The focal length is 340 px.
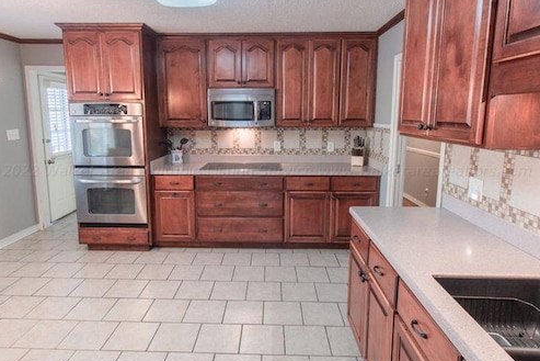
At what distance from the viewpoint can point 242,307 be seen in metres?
2.62

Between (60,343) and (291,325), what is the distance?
153 centimetres

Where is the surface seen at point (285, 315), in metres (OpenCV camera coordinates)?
(0.11, 0.99, 2.53)

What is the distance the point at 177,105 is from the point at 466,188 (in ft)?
9.76

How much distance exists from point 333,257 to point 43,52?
410cm

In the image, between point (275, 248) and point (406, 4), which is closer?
point (406, 4)

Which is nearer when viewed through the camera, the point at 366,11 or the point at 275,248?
the point at 366,11

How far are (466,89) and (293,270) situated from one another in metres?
2.35

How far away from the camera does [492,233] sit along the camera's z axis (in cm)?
173

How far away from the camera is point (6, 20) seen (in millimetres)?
3071

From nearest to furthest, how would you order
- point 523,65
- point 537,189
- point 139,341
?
point 523,65
point 537,189
point 139,341

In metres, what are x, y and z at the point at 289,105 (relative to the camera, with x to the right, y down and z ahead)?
(0.21, -0.83, 3.75)

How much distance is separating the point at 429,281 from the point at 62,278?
3125 mm

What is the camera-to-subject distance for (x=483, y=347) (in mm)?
913

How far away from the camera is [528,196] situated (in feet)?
4.96

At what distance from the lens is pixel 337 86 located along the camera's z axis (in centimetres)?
371

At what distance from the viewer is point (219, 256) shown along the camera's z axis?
3.59 metres

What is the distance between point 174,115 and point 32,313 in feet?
7.48

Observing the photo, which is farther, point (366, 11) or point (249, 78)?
point (249, 78)

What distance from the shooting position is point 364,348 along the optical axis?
6.33ft

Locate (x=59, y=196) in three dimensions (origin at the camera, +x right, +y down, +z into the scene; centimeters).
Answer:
(-299, 23, 471)

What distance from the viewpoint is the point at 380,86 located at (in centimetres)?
357

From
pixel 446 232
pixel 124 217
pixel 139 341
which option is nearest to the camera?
pixel 446 232
